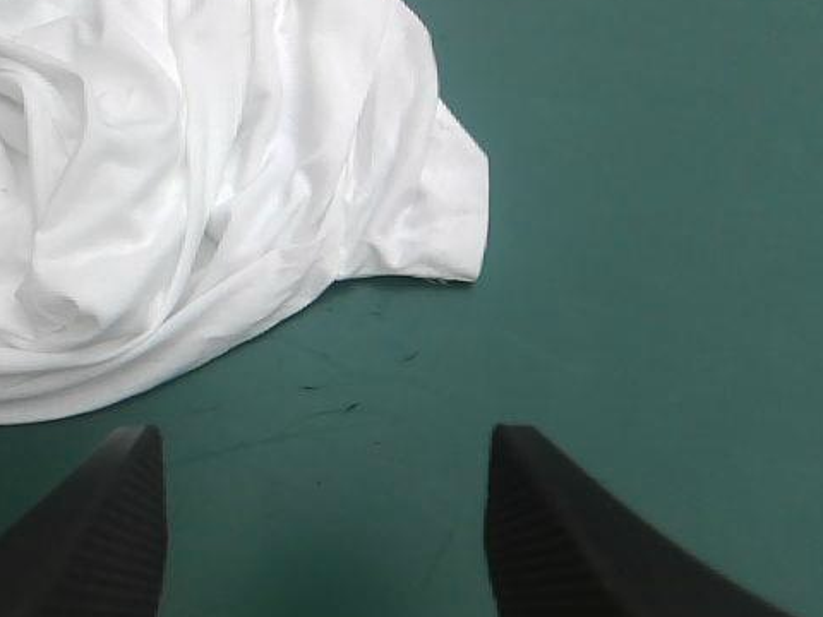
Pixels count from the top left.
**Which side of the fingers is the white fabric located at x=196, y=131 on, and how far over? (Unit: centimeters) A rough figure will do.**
left by 5

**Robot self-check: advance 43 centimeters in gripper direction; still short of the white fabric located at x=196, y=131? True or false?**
False.

